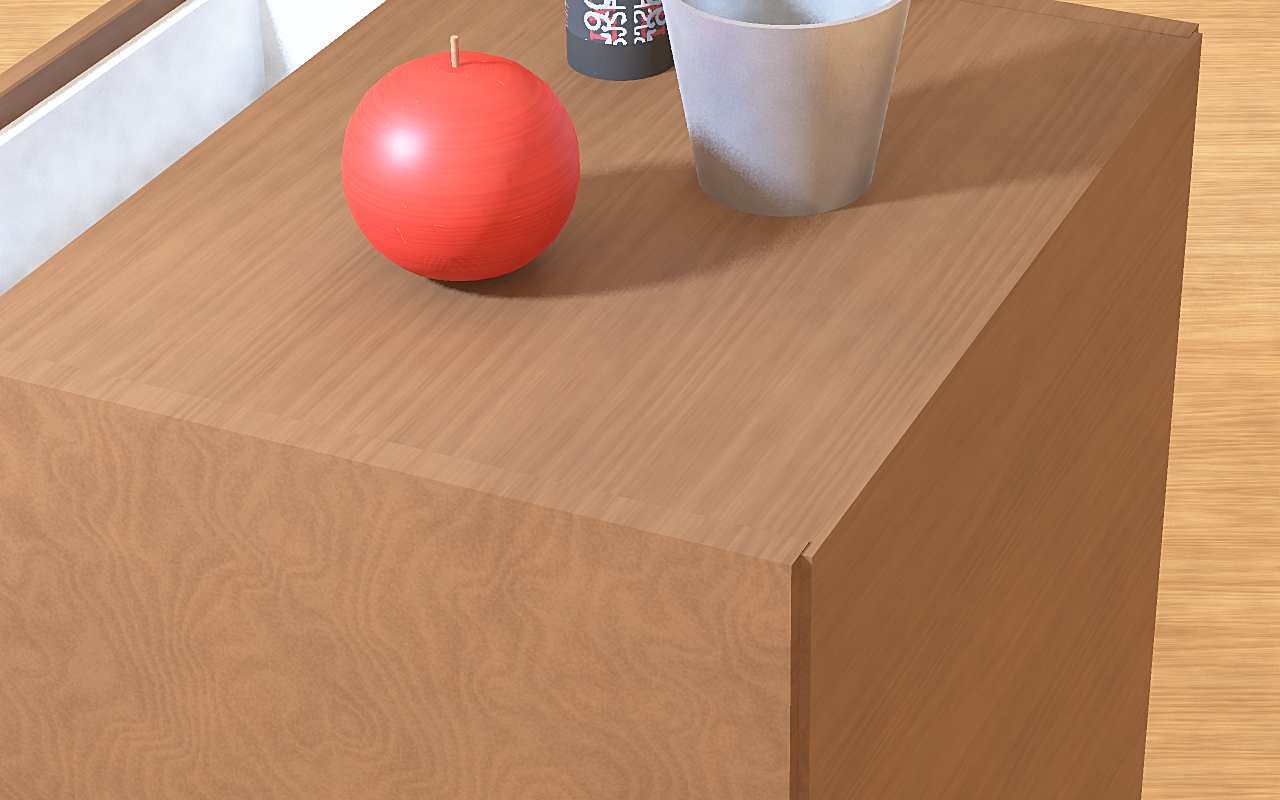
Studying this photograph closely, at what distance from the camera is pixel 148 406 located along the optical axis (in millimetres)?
978

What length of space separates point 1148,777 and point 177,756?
2.238 ft

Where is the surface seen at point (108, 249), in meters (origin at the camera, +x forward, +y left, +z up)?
(1.069, 0.181, 0.051)

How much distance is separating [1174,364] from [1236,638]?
1.465 feet

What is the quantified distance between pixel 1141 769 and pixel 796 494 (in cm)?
50.5

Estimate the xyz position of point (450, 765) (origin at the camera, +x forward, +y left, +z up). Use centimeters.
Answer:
(99.3, 6.0, -11.6)

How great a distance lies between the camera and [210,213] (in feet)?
3.578

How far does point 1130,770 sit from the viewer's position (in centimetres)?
136.2

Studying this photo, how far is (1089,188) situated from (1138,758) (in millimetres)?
363

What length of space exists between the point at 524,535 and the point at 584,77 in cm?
29.6

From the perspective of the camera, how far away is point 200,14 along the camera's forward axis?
1321 mm

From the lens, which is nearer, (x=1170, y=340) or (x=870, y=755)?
(x=870, y=755)

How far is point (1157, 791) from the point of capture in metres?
1.576

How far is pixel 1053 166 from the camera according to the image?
43.69 inches

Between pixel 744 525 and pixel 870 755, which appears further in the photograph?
pixel 870 755

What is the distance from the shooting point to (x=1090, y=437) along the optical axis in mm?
1173

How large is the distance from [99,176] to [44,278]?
9.05 inches

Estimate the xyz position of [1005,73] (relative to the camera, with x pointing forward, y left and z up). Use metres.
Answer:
(1.177, -0.137, 0.123)

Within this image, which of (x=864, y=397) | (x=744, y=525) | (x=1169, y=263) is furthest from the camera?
(x=1169, y=263)

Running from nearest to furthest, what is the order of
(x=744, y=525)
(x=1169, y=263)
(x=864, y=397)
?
(x=744, y=525) → (x=864, y=397) → (x=1169, y=263)

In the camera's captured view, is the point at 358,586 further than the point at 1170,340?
No

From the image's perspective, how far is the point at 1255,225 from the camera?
2.095m

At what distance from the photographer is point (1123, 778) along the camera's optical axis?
1352mm
